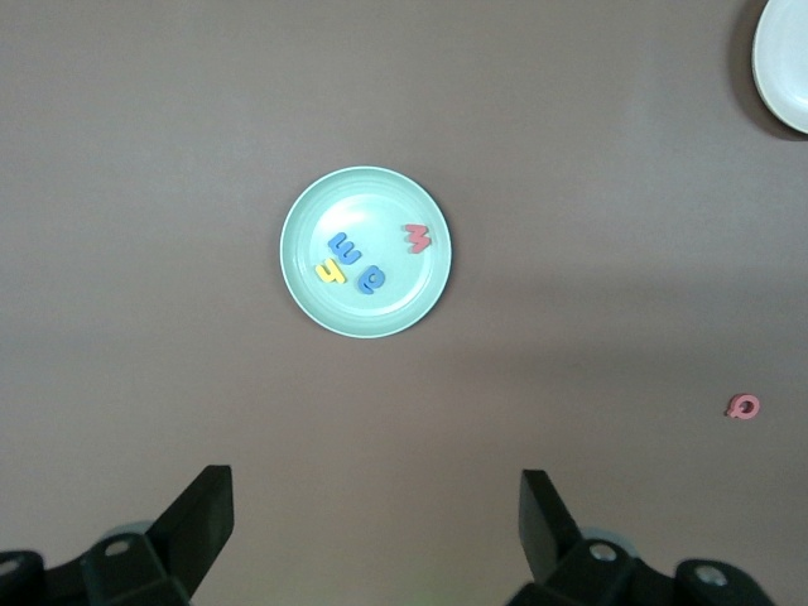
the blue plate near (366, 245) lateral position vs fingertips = Left: 4.0 centimetres
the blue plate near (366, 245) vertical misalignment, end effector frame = Up: 10.0 centimetres
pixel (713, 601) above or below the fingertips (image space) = Below
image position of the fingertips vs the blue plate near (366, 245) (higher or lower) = Lower
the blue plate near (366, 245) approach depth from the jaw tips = 43.1 centimetres
